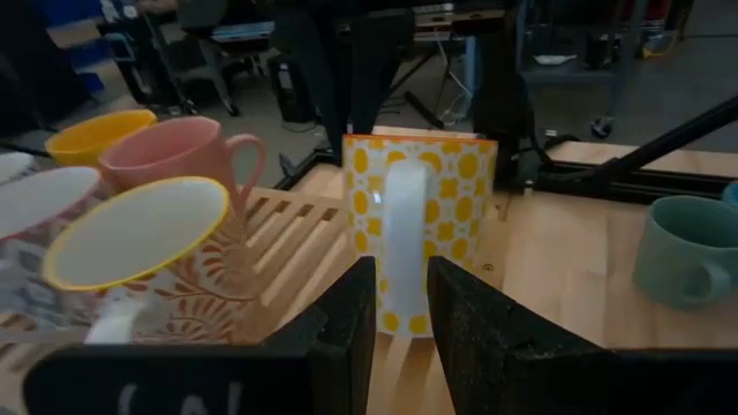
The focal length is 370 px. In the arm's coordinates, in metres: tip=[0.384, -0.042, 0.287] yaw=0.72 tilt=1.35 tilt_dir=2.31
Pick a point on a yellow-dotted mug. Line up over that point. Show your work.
Yellow-dotted mug: pixel (419, 179)
Spot straight below the gripper: below the picture
Offset right in the picture ≈ 0.010 m
Offset up in the picture ≈ 0.058 m
Picture right, in the arm's axes = (cos(yaw), sin(yaw)) = (cos(0.72), sin(0.72)) = (0.752, 0.659)
Picture up, in the arm's axes = (-sin(yaw), cos(yaw)) = (-0.659, 0.752)
Move = offset right × picture right + offset up × picture up = 0.010 × (0.752, 0.659) + 0.058 × (-0.659, 0.752) = (-0.031, 0.050) m
Target = tip + move = (0.384, -0.042) + (-0.031, 0.050) = (0.353, 0.008) m
Distance to move = √((-0.031)² + 0.050²) = 0.059 m
Lined up to begin with (within 0.02 m)? 0.059 ≥ 0.02, so no
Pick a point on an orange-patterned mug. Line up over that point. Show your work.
Orange-patterned mug: pixel (129, 255)
Spot straight below the gripper: below the picture
Offset right in the picture ≈ -0.140 m
Offset up in the picture ≈ 0.067 m
Picture right, in the arm's axes = (cos(yaw), sin(yaw)) = (cos(0.72), sin(0.72)) = (0.752, 0.659)
Picture up, in the arm's axes = (-sin(yaw), cos(yaw)) = (-0.659, 0.752)
Move = offset right × picture right + offset up × picture up = -0.140 × (0.752, 0.659) + 0.067 × (-0.659, 0.752) = (-0.149, -0.042) m
Target = tip + move = (0.384, -0.042) + (-0.149, -0.042) = (0.235, -0.084) m
Distance to move = √((-0.149)² + (-0.042)²) = 0.155 m
Lined up to begin with (within 0.02 m)? 0.155 ≥ 0.02, so no
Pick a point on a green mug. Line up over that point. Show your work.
Green mug: pixel (685, 274)
Spot straight below the gripper: below the picture
Offset right in the picture ≈ 0.291 m
Offset up in the picture ≈ 0.200 m
Picture right, in the arm's axes = (cos(yaw), sin(yaw)) = (cos(0.72), sin(0.72)) = (0.752, 0.659)
Picture up, in the arm's axes = (-sin(yaw), cos(yaw)) = (-0.659, 0.752)
Move = offset right × picture right + offset up × picture up = 0.291 × (0.752, 0.659) + 0.200 × (-0.659, 0.752) = (0.087, 0.342) m
Target = tip + move = (0.384, -0.042) + (0.087, 0.342) = (0.471, 0.300) m
Distance to move = √(0.087² + 0.342²) = 0.353 m
Lined up to begin with (within 0.02 m)? 0.353 ≥ 0.02, so no
